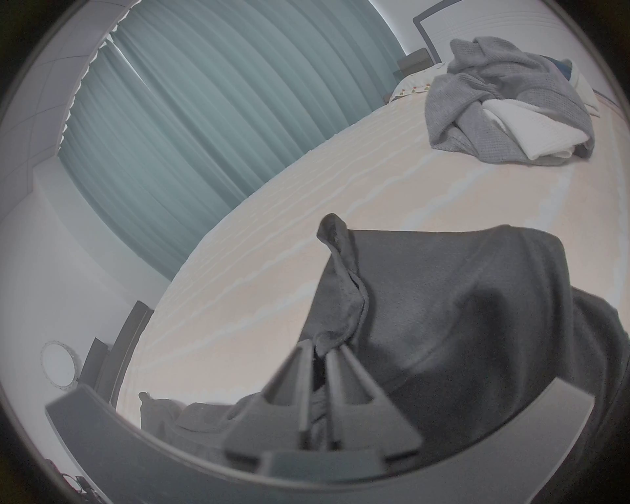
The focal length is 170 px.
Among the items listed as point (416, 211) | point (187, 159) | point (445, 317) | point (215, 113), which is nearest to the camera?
point (445, 317)

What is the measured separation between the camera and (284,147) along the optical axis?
1.113m

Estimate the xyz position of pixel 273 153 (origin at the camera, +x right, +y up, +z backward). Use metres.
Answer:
(-0.309, 0.728, -1.131)

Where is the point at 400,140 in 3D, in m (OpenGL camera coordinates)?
(0.163, 0.214, -0.269)

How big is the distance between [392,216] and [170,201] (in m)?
1.822

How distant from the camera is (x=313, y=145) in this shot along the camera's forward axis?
112.0cm

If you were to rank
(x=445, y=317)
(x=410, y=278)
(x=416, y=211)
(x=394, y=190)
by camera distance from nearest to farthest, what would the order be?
(x=445, y=317) → (x=410, y=278) → (x=416, y=211) → (x=394, y=190)

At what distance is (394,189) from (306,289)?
5.76 inches

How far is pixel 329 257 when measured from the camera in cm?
15.8

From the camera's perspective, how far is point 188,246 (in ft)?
5.075

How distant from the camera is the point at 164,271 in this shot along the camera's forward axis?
1.715 metres

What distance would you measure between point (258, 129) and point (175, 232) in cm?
128.8

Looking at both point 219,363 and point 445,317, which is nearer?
point 445,317

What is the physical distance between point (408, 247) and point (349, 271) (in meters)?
0.046

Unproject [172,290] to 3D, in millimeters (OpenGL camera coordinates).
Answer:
(-652, -175, -623)

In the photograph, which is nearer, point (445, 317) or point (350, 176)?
point (445, 317)

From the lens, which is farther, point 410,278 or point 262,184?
point 262,184

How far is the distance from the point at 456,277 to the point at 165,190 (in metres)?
1.865

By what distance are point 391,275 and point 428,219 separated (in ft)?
0.202

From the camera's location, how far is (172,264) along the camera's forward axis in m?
1.668

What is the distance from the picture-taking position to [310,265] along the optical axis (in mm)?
170

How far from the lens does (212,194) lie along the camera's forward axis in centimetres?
125.9

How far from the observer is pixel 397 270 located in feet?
0.344
